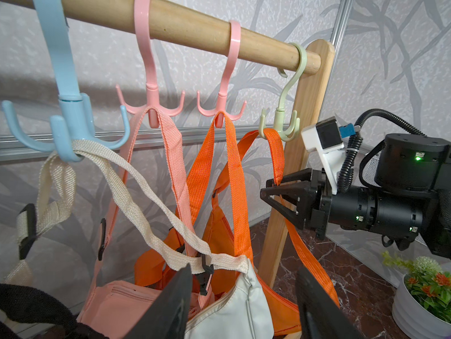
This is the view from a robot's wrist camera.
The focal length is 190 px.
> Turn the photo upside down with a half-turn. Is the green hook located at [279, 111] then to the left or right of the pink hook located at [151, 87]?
left
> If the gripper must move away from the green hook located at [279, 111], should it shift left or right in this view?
left
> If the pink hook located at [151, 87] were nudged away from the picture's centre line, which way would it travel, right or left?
left
